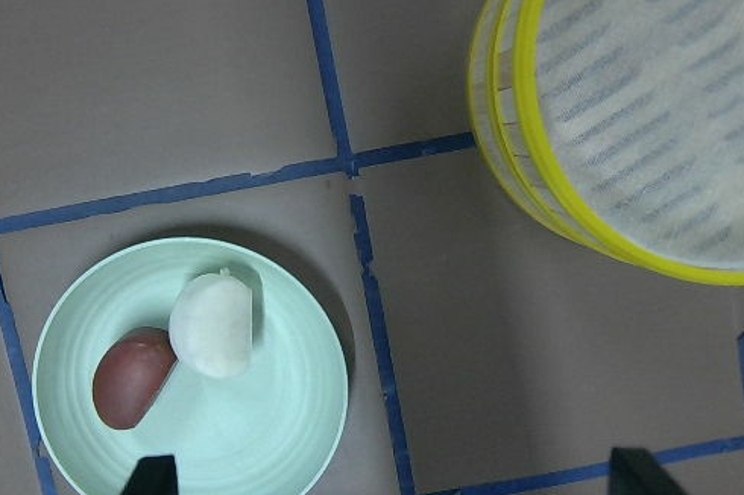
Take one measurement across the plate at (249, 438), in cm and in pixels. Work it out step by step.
True size ≈ 20.0 cm
Edges: (40, 338), (341, 432)
Apparent size = √((341 − 40)² + (432 − 338)²) = 315 px
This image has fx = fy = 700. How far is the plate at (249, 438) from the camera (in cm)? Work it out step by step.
Depth = focal length × true size / apparent size = 700 × 20.0 / 315 = 44.4 cm
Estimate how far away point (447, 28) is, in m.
0.447
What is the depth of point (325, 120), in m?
0.454
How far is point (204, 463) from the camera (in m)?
0.479
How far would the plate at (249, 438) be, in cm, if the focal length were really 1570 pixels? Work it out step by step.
Depth = focal length × true size / apparent size = 1570 × 20.0 / 315 = 99.7 cm
